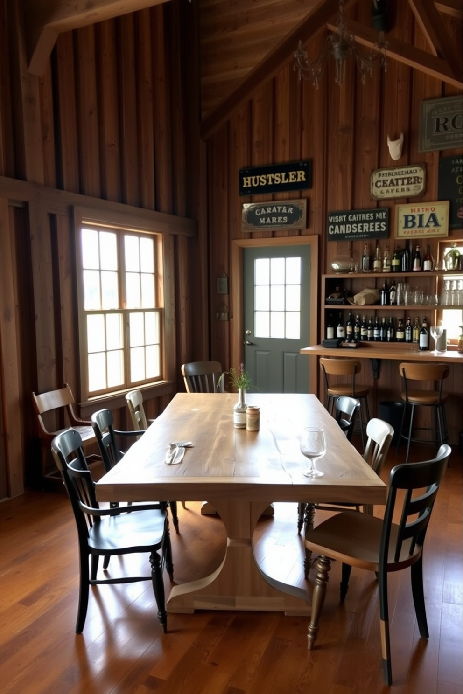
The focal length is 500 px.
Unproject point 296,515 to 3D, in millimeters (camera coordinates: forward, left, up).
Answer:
(3590, -462, -1203)

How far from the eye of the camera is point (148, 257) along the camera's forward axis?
18.3 ft

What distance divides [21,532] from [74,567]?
26.3 inches

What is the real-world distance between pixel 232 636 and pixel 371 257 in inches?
164

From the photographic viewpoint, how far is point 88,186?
4.64 meters

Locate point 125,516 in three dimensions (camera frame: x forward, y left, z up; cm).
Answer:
(266, 56, -90)

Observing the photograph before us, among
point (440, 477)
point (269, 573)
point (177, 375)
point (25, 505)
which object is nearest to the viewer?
point (440, 477)

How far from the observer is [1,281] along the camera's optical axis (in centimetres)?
379

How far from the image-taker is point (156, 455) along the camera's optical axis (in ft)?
8.05

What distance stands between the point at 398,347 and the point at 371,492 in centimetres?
350

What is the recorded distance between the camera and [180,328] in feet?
20.0

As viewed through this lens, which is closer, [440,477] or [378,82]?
[440,477]

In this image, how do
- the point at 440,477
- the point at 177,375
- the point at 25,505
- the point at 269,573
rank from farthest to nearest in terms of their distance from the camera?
the point at 177,375 → the point at 25,505 → the point at 269,573 → the point at 440,477

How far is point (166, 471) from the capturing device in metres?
2.23

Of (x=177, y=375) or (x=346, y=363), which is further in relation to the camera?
(x=177, y=375)

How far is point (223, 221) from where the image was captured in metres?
6.23

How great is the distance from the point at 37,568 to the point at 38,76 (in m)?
3.66

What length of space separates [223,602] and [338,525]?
69cm

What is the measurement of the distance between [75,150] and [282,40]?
9.16ft

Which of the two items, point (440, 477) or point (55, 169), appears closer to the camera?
point (440, 477)

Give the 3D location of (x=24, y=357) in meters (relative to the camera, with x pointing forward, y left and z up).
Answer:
(4.09, 1.69, -0.09)

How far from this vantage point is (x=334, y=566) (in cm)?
298

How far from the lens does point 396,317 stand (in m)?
5.41
